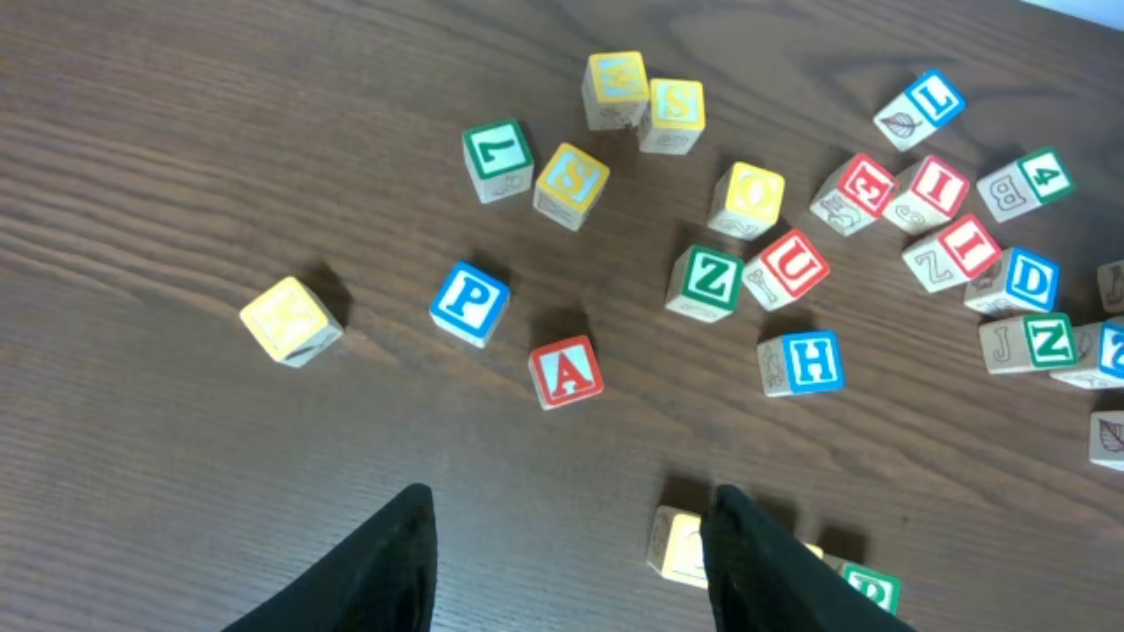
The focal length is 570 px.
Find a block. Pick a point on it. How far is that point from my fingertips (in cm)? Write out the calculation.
Where the fingertips would meet: pixel (560, 518), depth ≈ 9.5 cm
Block: pixel (566, 373), depth ≈ 27.7 cm
Ahead = object depth - fingertip depth = 27.7 - 9.5 = 18.2 cm
Right of the fingertips ≈ 0.1 cm
Down from the fingertips ≈ -0.6 cm
Distance = √(ahead² + right² + down²) = √(18.2² + 0.1² + (-0.6)²) = 18.2 cm
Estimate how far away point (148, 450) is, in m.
0.276
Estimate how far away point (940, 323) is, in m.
0.340
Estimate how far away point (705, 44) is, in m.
0.360
